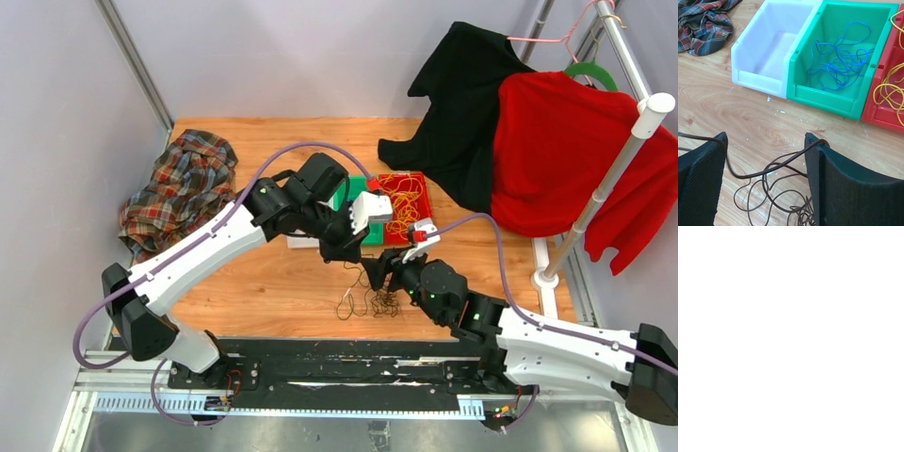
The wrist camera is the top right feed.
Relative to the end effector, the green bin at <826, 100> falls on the right.
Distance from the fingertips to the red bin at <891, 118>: 20 cm.
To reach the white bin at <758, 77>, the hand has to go left.
